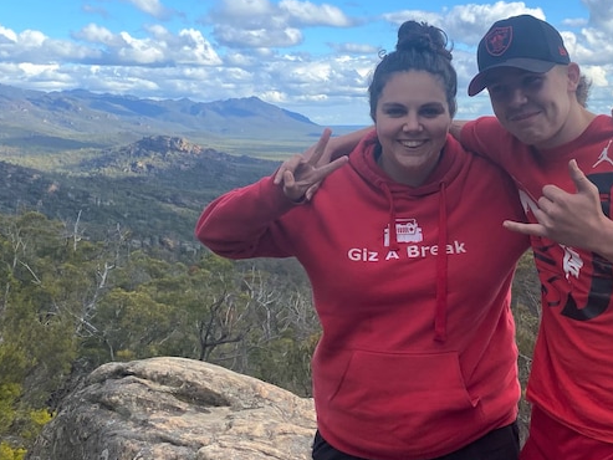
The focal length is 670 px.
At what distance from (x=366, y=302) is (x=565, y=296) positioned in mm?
593

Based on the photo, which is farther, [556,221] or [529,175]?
[529,175]

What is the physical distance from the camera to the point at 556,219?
1.75 m

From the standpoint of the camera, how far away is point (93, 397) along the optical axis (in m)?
4.72

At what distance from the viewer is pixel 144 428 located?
13.9ft

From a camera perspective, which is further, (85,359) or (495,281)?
(85,359)

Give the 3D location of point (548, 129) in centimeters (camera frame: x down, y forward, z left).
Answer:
(-30, 202, -73)

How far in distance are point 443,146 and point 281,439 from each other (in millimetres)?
2881

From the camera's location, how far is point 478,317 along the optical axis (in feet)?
7.06

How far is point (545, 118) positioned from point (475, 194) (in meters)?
0.32

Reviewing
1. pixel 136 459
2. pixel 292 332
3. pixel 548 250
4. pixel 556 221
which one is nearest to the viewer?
pixel 556 221

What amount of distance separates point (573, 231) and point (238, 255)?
1.16 m

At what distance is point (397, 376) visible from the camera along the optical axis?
2099mm

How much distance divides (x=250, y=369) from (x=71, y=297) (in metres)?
5.37

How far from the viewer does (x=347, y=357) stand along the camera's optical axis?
219 centimetres

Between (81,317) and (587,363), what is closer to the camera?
(587,363)

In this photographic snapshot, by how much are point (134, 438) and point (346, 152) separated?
2545mm

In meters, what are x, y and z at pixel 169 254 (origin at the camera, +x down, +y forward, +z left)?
(1.68, 46.25, 9.55)

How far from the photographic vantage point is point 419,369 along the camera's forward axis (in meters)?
2.09

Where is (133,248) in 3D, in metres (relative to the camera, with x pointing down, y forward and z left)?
(1.10, 40.43, 10.56)

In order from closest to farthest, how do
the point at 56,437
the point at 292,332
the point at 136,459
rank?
the point at 136,459
the point at 56,437
the point at 292,332

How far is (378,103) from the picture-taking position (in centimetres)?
214

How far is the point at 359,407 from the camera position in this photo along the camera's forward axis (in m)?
2.14
